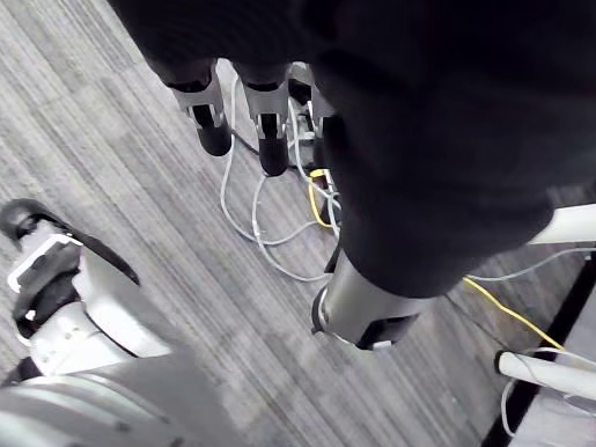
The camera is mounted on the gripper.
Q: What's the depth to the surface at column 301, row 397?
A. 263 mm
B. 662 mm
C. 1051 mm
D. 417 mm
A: B
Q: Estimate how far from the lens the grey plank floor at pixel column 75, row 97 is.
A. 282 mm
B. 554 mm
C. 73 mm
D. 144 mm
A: B
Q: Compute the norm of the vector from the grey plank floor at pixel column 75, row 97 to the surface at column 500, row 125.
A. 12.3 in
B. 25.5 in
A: B
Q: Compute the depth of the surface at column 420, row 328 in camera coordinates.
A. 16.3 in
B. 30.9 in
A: B
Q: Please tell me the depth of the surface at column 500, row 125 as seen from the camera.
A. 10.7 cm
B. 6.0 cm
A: B
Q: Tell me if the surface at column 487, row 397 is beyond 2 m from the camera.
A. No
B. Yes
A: A
